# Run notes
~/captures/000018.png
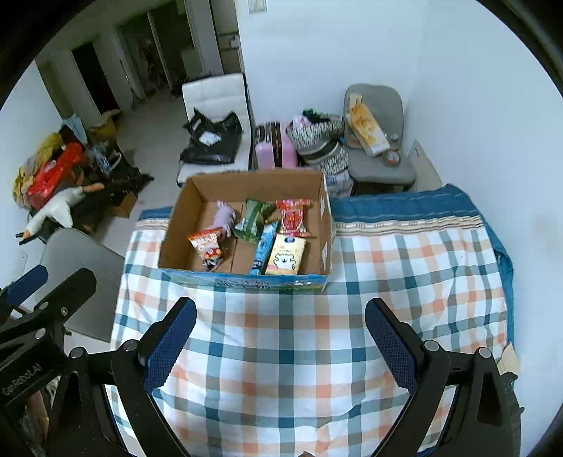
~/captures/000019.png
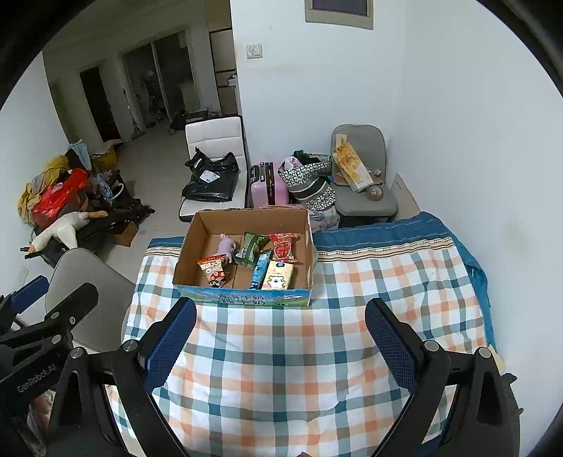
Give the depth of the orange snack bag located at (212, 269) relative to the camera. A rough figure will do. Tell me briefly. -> About 21in.
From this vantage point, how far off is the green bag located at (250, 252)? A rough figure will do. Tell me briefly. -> That's 23in.
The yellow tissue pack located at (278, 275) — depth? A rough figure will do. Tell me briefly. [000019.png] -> The yellow tissue pack located at (278, 275) sits about 21in away.
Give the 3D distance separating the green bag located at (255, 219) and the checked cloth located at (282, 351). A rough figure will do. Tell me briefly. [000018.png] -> Straight line: 11in.
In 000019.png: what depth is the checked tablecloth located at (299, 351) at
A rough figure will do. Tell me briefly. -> 18in from the camera.
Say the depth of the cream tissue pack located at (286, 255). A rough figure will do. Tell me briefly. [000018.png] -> The cream tissue pack located at (286, 255) sits about 17in away.
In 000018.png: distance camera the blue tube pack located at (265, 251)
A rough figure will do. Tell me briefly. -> The camera is 18in from the blue tube pack located at (265, 251).
